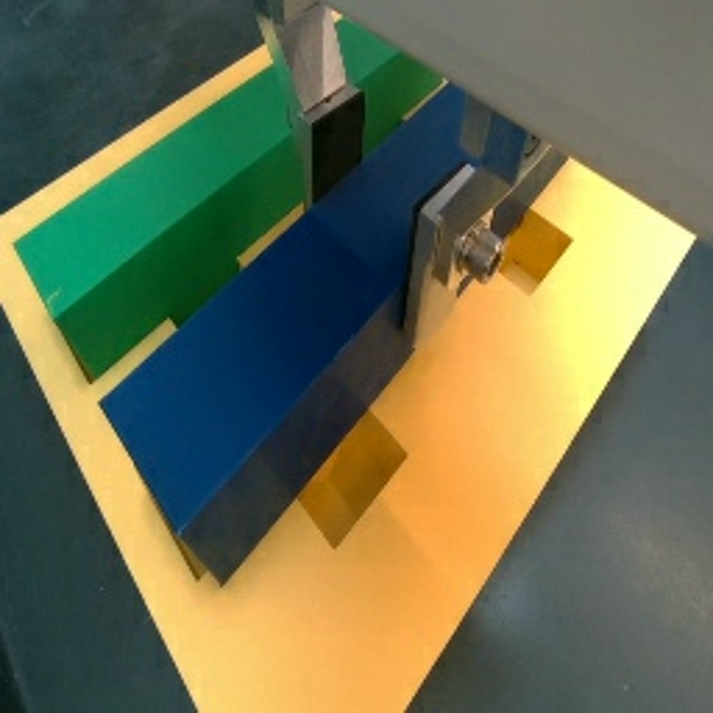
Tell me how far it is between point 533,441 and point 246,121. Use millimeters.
~144 mm

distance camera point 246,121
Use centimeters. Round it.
~18 cm

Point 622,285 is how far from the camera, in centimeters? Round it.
~17 cm

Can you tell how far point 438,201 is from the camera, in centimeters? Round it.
~11 cm

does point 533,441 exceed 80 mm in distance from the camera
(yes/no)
yes

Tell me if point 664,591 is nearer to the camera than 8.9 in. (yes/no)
yes

